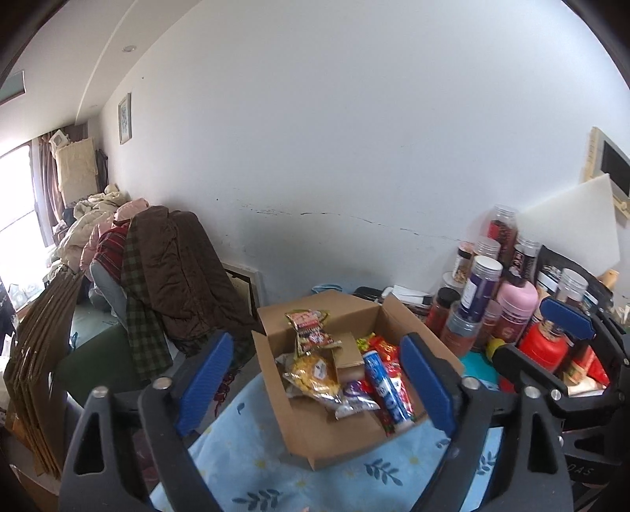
> Please report the distance between the lens and the green-edged bag near (310, 329). Tell me briefly.
Depth: 38.0 cm.
> i need the depth for the brown coat near (173, 271)
Tell me briefly.
About 68.6 cm.
> Estimate the camera's range to the spot at pixel (293, 121). Tell me briefly.
Maybe 62.3 cm.
> What's the distance from my viewpoint to the spot at pixel (316, 157)? Answer in a sentence.
The depth is 64.1 cm.
> Give me the range from the camera to the open cardboard box near (334, 436). Tell me briefly.
Estimated at 31.3 cm.
> Estimate depth: the yellow bag near (315, 371). Answer in a sentence.
I'd estimate 35.4 cm.
> From this vantage point, how far off is the blue tube near (384, 386)? Tell me briefly.
Roughly 33.6 cm.
